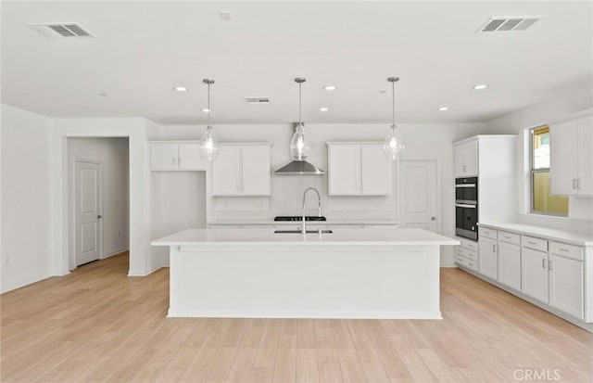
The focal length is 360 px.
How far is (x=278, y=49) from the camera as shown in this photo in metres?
3.10

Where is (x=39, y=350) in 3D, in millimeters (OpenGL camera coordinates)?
(-2233, -1376, -3145)

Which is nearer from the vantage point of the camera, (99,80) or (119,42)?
(119,42)

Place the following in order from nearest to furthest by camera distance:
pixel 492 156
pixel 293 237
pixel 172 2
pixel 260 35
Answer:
pixel 172 2, pixel 260 35, pixel 293 237, pixel 492 156

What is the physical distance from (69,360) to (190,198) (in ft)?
12.7

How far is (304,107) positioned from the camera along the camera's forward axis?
5.30 metres

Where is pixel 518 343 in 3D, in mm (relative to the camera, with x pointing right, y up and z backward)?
(1978, -1355, -3229)

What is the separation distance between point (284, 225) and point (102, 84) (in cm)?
323

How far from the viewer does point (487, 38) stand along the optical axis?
2.90 meters

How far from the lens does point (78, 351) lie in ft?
10.2

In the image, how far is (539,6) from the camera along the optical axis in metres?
2.39

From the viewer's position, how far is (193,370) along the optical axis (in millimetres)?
2771

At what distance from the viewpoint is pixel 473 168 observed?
575cm

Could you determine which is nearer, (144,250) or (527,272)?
(527,272)

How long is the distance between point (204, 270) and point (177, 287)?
1.17 ft

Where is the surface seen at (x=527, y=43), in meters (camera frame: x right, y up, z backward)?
(1.91, 1.23, -3.00)

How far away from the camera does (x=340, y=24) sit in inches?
104

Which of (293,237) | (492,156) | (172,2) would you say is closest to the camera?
(172,2)

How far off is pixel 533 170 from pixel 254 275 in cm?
432

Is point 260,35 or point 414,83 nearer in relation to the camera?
point 260,35

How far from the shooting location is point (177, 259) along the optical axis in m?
4.03

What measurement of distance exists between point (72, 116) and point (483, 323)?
21.0ft

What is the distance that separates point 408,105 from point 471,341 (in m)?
3.22
